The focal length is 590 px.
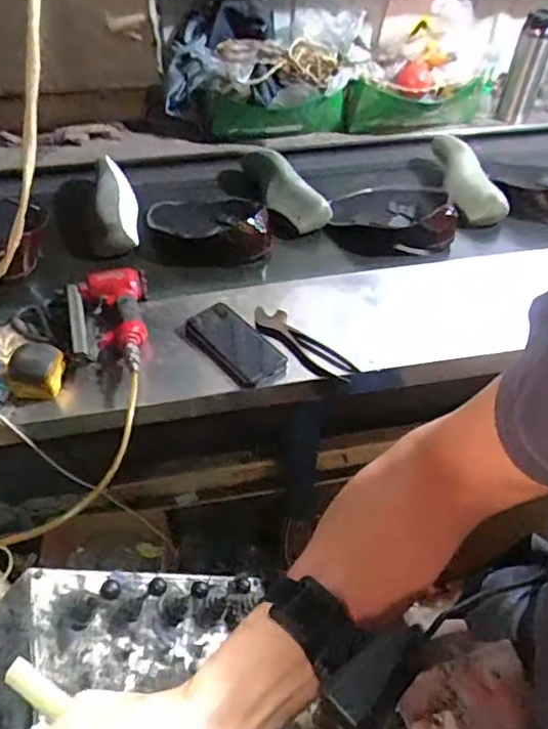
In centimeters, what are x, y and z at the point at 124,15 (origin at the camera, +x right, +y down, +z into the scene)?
(-17.8, -41.4, 72.9)

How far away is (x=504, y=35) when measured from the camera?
125.7 centimetres

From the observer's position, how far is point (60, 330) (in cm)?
100.5

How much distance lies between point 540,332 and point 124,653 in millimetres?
574

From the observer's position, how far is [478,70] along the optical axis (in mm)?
1281

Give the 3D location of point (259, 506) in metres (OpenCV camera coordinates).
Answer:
(-0.037, 0.364, 1.505)

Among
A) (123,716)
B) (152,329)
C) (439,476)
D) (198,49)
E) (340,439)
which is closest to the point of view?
(123,716)

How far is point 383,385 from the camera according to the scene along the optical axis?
3.053 feet

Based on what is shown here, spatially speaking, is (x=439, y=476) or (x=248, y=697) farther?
(x=439, y=476)

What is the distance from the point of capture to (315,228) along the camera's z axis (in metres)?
1.168

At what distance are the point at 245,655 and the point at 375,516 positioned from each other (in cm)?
13.6

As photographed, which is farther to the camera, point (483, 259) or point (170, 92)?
point (170, 92)

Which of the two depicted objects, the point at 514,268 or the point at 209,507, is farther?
the point at 209,507

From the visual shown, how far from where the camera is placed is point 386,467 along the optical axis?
42.7 centimetres

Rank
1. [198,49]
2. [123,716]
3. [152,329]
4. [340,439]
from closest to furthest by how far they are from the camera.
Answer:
[123,716]
[152,329]
[198,49]
[340,439]

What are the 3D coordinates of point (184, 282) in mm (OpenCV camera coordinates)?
(-167, -154, 1125)

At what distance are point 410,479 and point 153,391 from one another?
21.62 inches

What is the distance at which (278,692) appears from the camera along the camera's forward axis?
33.0 cm

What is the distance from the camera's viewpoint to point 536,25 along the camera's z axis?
1244 mm

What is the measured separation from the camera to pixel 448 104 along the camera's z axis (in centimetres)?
130.4

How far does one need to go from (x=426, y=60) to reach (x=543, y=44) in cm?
24.0

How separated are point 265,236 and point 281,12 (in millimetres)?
498

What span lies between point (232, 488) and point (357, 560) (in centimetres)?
107.7
